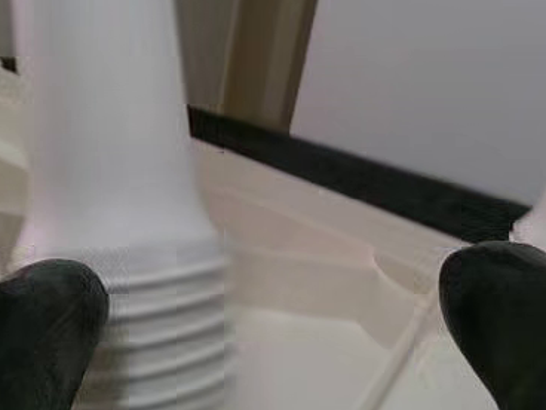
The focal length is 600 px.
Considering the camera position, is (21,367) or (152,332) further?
(152,332)

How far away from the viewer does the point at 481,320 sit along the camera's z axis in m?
0.090

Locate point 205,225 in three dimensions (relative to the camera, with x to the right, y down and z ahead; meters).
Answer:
(-0.013, 0.004, 0.114)

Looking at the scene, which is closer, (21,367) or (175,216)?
(21,367)

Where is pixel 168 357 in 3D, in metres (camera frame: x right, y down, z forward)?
(-0.018, 0.026, 0.102)

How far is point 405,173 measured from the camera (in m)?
0.559

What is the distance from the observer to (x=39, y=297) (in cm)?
7.6

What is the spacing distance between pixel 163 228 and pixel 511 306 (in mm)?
56

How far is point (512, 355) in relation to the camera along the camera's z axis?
83mm

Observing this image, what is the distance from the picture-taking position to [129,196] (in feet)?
0.340

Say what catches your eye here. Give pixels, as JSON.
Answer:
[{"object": "ribbed thread", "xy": [149, 342]}]

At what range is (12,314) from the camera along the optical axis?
7.1 cm

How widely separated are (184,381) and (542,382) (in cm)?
5.7

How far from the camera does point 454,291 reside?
0.322 ft

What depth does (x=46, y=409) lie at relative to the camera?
71 mm

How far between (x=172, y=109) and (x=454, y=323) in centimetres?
6.1
